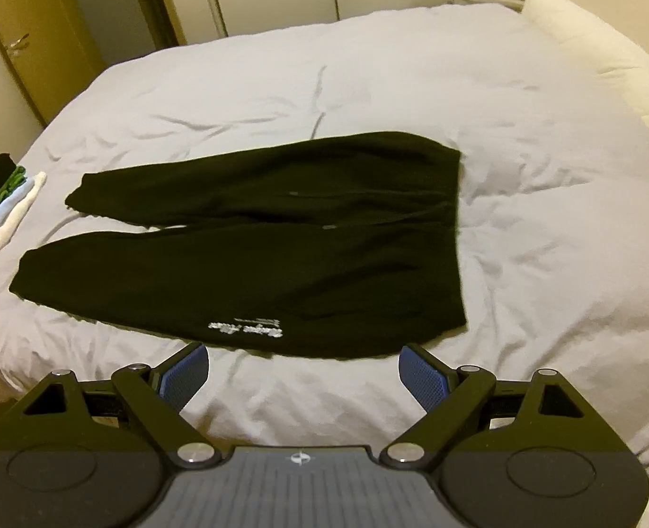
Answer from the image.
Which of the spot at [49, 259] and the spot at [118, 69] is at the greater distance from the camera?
the spot at [118, 69]
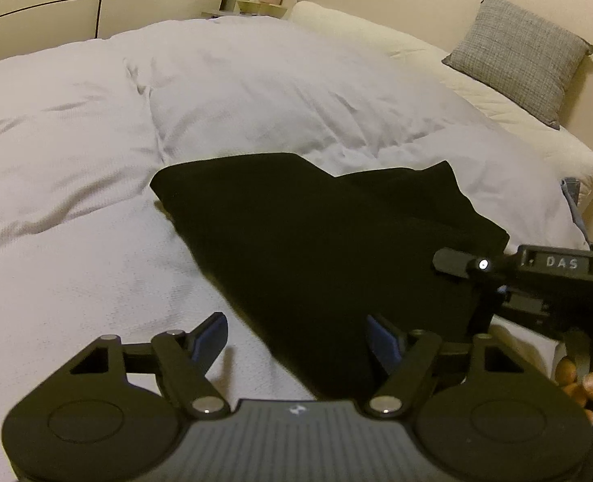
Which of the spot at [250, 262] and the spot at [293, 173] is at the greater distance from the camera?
the spot at [293, 173]
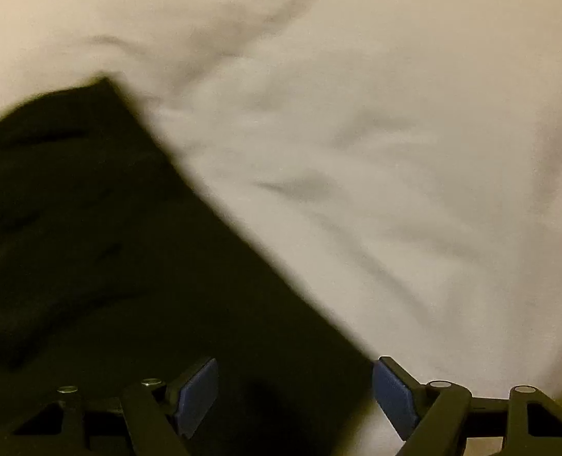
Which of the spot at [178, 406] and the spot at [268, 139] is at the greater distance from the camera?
the spot at [268, 139]
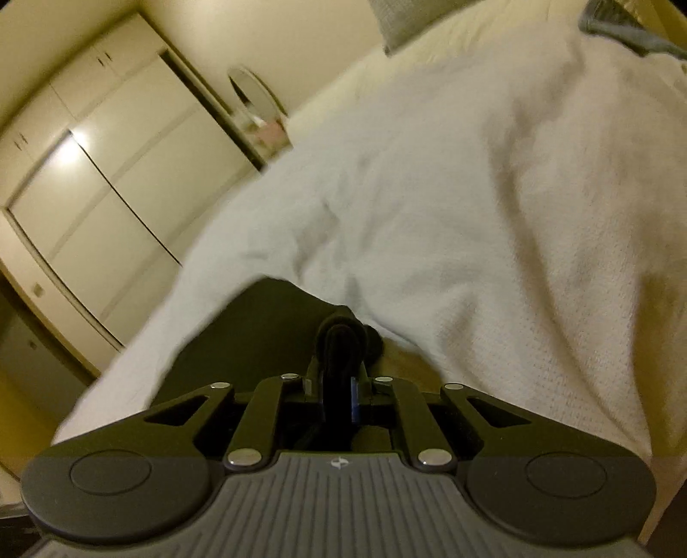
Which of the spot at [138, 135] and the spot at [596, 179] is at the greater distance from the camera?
the spot at [138, 135]
